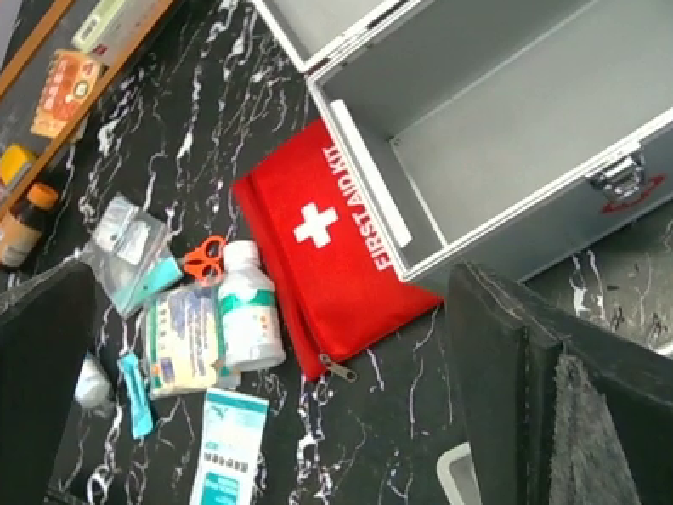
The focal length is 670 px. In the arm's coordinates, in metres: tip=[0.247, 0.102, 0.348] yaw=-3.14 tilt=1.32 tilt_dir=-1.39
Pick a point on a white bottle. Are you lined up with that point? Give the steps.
White bottle: at (245, 293)
Going straight down, the gripper lands at: (582, 391)
Error right in the picture ≈ -0.229 m
Error up in the picture ≈ 0.084 m
Picture right, in the arm's axes = (cos(yaw), sin(yaw)) = (cos(-3.14), sin(-3.14)) = (-1.000, -0.002)
Picture up, in the arm's axes = (-sin(yaw), cos(yaw)) = (0.002, -1.000)
Move = error right × picture right + error up × picture up = -0.229 × (-1.000, -0.002) + 0.084 × (0.002, -1.000) = (0.229, -0.084) m
Goal = tip + move = (0.247, 0.102) + (0.229, -0.084) = (0.476, 0.018) m
Distance to move = √(0.229² + (-0.084)²) = 0.244 m
Lined up (within 0.02 m)? 0.244 ≥ 0.02, so no
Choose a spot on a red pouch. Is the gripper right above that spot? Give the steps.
Red pouch: at (344, 300)
Going straight down, the gripper lands at: (582, 391)
Error right in the picture ≈ -0.151 m
Error up in the picture ≈ 0.072 m
Picture right, in the arm's axes = (cos(yaw), sin(yaw)) = (cos(-3.14), sin(-3.14)) = (-1.000, -0.002)
Picture up, in the arm's axes = (-sin(yaw), cos(yaw)) = (0.002, -1.000)
Move = error right × picture right + error up × picture up = -0.151 × (-1.000, -0.002) + 0.072 × (0.002, -1.000) = (0.151, -0.072) m
Goal = tip + move = (0.247, 0.102) + (0.151, -0.072) = (0.398, 0.030) m
Distance to move = √(0.151² + (-0.072)²) = 0.167 m
Lined up (within 0.02 m)? 0.167 ≥ 0.02, so no
